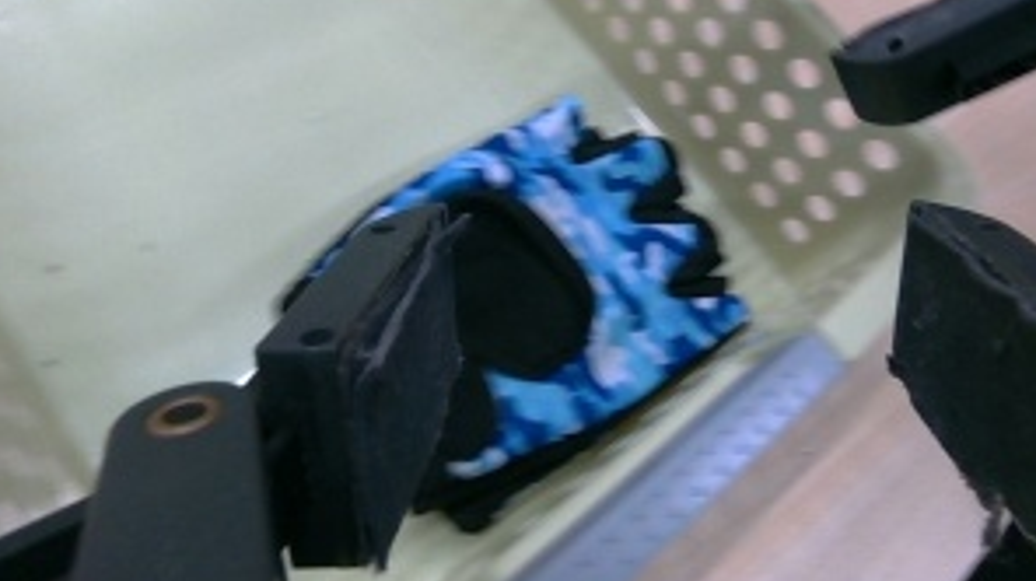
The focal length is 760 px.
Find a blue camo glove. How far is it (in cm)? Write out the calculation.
Location: (596, 306)
Opposite edges: (441, 163), (605, 424)
Size in pixels = √((605 - 441)² + (424 - 163)²) = 308 px
Physical size ≈ 8.2 cm
Depth = focal length × physical size / size in pixels = 760 × 8.2 / 308 = 20.2 cm
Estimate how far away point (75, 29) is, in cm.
23.3
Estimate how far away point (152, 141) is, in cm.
22.4
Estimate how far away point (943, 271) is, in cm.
8.7
